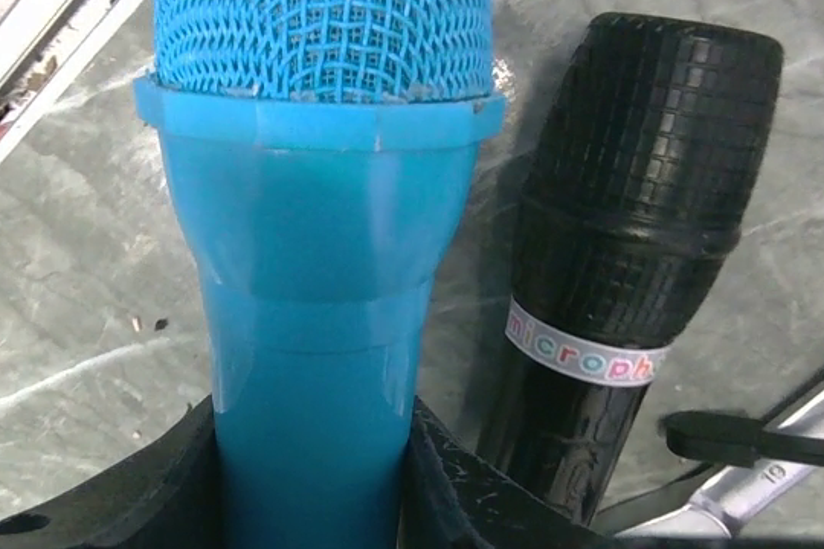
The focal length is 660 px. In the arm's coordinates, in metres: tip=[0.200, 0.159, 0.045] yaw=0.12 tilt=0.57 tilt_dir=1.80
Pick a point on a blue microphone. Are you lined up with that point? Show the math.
Blue microphone: pixel (319, 104)
Spot straight below the gripper: (320, 403)
Error right in the picture ≈ 0.007 m
Error up in the picture ≈ 0.064 m
Picture right, in the arm's axes = (cos(yaw), sin(yaw)) = (cos(0.12), sin(0.12)) = (0.993, 0.120)
Picture up, in the arm's axes = (-sin(yaw), cos(yaw)) = (-0.120, 0.993)
Move = error right × picture right + error up × picture up = 0.007 × (0.993, 0.120) + 0.064 × (-0.120, 0.993) = (-0.001, 0.064) m
Target = tip + move = (0.200, 0.159) + (-0.001, 0.064) = (0.199, 0.223) m
Distance to move = √((-0.001)² + 0.064²) = 0.064 m
Lined up (within 0.02 m)? 0.064 ≥ 0.02, so no
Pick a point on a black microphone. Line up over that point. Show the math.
Black microphone: pixel (647, 157)
Spot straight below the gripper: (320, 403)
Error right in the picture ≈ 0.061 m
Error up in the picture ≈ 0.055 m
Picture right, in the arm's axes = (cos(yaw), sin(yaw)) = (cos(0.12), sin(0.12)) = (0.993, 0.120)
Picture up, in the arm's axes = (-sin(yaw), cos(yaw)) = (-0.120, 0.993)
Move = error right × picture right + error up × picture up = 0.061 × (0.993, 0.120) + 0.055 × (-0.120, 0.993) = (0.054, 0.062) m
Target = tip + move = (0.200, 0.159) + (0.054, 0.062) = (0.254, 0.221) m
Distance to move = √(0.054² + 0.062²) = 0.082 m
Lined up to begin with (within 0.02 m)? 0.082 ≥ 0.02, so no
